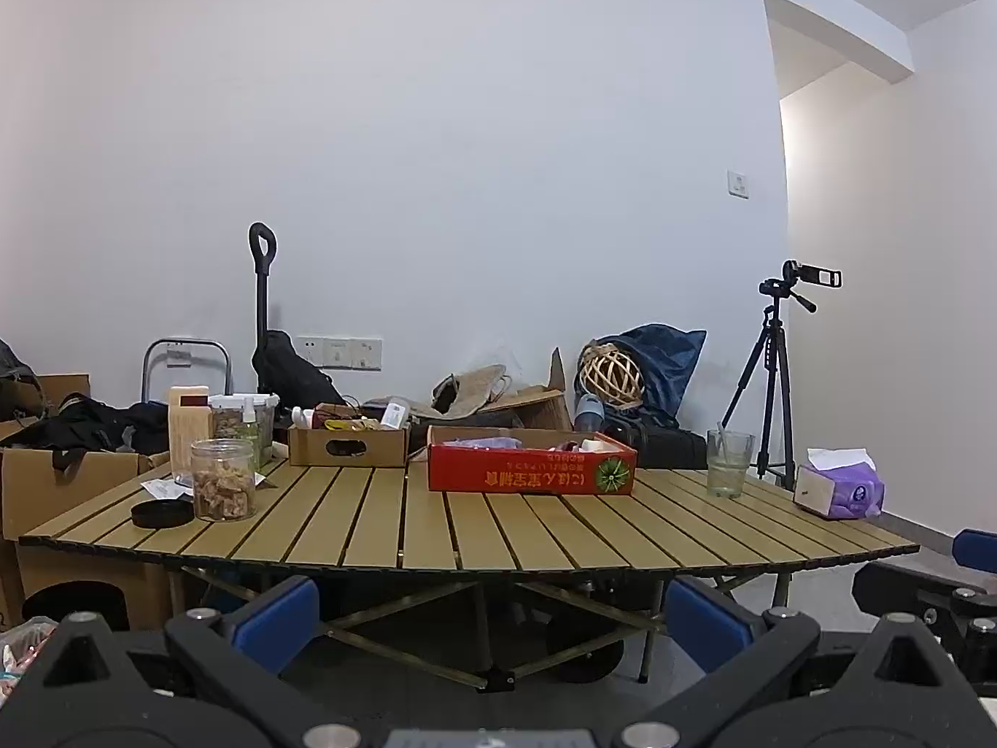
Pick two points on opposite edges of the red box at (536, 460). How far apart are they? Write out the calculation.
Actual size ≈ 32.2 cm
Endpoints: (428, 458), (635, 463)
Size in the image = √((635 − 428)² + (463 − 458)²) = 207 px
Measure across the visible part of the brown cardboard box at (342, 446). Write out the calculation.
Actual size ≈ 21.7 cm
Endpoints: (288, 446), (406, 448)
Size in the image = √((406 − 288)² + (448 − 446)²) = 118 px
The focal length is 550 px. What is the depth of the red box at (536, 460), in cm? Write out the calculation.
Distance = focal length × actual size ÷ size in the image = 550 × 32.2 ÷ 207 = 85.6 cm
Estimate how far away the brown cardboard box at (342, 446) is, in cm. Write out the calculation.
Distance = focal length × actual size ÷ size in the image = 550 × 21.7 ÷ 118 = 101.1 cm
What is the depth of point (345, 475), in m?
0.888
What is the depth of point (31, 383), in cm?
122.2
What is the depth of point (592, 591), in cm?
64.9
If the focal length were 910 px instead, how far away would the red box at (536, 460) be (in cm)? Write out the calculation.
Distance = focal length × actual size ÷ size in the image = 910 × 32.2 ÷ 207 = 141.6 cm
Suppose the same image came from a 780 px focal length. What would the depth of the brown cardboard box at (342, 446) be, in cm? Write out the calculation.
Distance = focal length × actual size ÷ size in the image = 780 × 21.7 ÷ 118 = 143.4 cm
